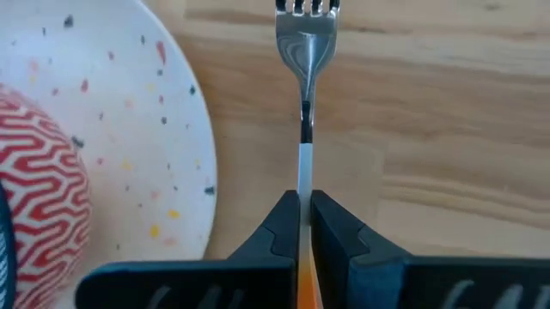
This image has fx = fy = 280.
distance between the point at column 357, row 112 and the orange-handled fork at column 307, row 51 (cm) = 3.9
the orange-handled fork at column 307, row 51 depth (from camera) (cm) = 10.1
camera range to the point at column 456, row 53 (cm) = 11.8
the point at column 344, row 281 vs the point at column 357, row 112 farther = point at column 357, row 112
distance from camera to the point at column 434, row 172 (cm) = 12.4
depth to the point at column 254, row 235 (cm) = 6.9
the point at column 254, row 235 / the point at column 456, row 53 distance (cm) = 11.4
